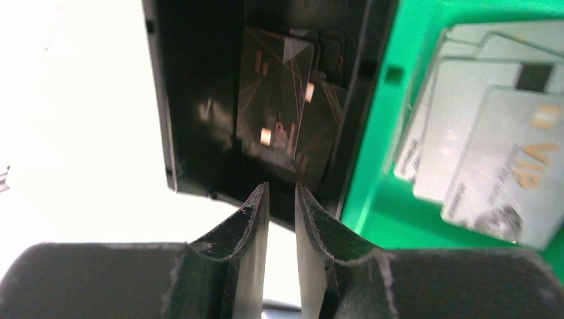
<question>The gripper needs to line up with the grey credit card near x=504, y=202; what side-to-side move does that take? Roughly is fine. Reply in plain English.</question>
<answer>Roughly 13 centimetres to the right for the grey credit card near x=504, y=202.</answer>
